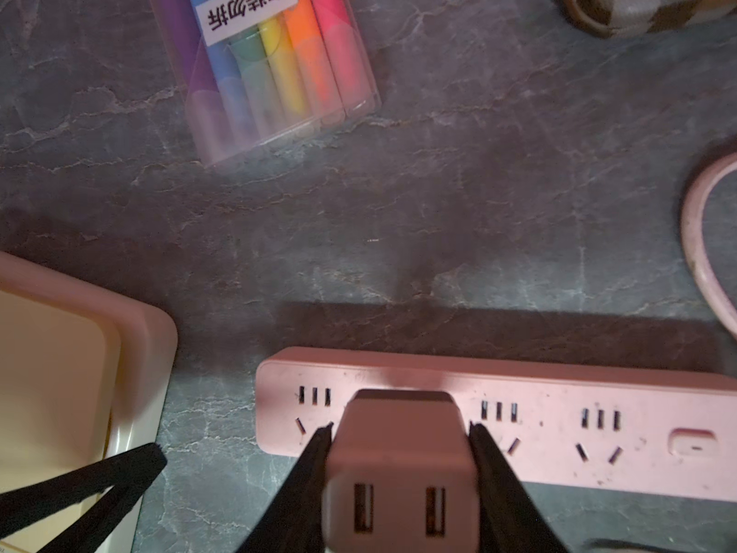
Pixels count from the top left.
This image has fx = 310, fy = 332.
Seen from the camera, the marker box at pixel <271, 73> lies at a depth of 15.8 cm.
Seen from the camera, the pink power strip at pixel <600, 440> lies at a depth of 12.7 cm.
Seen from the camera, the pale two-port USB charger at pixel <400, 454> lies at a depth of 7.9 cm.
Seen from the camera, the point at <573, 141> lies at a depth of 14.6 cm.
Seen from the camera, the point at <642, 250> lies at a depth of 14.3 cm.
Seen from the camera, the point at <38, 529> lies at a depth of 17.2 cm.
